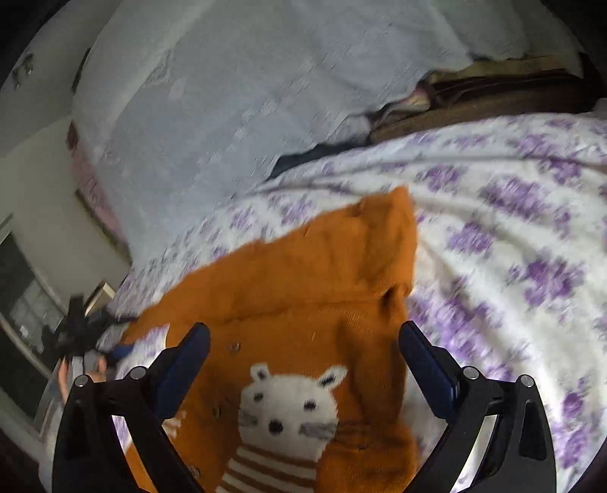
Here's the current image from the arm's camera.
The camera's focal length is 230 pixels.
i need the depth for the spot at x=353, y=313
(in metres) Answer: About 0.151 metres from the camera.
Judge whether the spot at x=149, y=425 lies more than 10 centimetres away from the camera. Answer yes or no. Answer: no
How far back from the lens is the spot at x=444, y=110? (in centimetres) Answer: The spot at x=444, y=110 sits about 35.8 centimetres away.
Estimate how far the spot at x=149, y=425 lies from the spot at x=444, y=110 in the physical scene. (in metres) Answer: Somewhere around 0.586 metres.
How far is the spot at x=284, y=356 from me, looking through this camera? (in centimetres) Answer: Maybe 15.3 centimetres.
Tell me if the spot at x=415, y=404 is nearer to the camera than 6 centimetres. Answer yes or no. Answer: no
